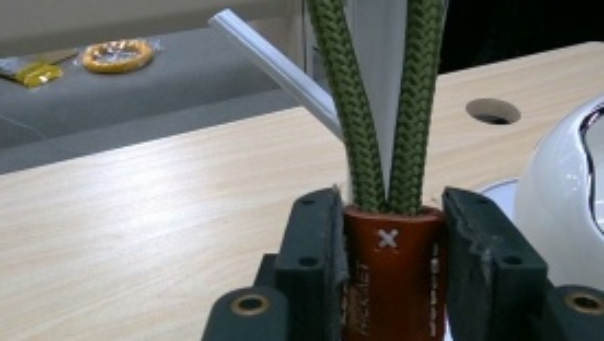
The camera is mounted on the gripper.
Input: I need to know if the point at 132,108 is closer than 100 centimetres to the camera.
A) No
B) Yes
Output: A)
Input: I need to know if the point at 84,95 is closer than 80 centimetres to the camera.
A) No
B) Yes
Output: A)
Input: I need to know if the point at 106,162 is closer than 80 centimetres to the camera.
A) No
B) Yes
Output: B)
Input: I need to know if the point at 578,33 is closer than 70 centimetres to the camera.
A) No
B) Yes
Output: A)
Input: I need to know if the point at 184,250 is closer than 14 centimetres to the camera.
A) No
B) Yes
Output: A)
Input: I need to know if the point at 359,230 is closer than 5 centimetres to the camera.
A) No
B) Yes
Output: A)
